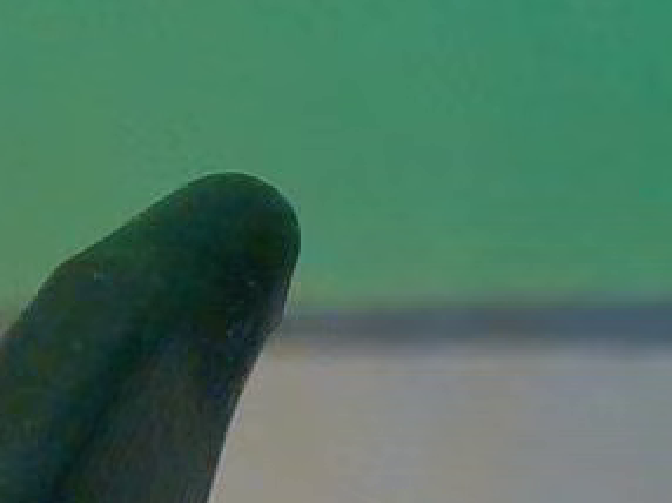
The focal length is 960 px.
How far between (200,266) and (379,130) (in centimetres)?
14.4

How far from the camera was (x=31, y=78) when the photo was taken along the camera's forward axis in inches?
9.12

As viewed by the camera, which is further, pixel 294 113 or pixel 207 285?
pixel 294 113

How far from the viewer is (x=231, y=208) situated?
9.5 cm

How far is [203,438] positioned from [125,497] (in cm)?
1.4

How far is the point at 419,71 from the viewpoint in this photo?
0.691ft

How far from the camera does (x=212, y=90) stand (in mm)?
224

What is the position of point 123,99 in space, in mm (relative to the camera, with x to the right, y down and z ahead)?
(-49, -36, 231)

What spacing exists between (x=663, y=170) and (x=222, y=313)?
160mm

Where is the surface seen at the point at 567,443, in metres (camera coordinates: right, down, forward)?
(0.071, 0.059, 0.293)

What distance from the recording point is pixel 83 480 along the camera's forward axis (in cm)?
6.7

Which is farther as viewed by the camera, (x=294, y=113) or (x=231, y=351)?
(x=294, y=113)

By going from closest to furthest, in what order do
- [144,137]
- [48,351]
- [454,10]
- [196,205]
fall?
[48,351] < [196,205] < [454,10] < [144,137]

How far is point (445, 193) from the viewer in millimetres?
232

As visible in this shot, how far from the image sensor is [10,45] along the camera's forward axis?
0.743ft

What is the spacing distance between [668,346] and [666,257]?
3.6cm

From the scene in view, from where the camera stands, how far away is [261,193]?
0.329 ft

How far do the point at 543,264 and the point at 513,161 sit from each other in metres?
0.034

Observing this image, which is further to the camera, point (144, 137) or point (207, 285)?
point (144, 137)

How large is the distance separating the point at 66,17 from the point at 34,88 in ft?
0.073

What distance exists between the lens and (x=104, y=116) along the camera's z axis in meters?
0.235

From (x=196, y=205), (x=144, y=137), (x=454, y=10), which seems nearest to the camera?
(x=196, y=205)

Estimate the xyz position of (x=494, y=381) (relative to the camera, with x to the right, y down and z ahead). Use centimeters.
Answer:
(4.6, 3.8, 27.8)
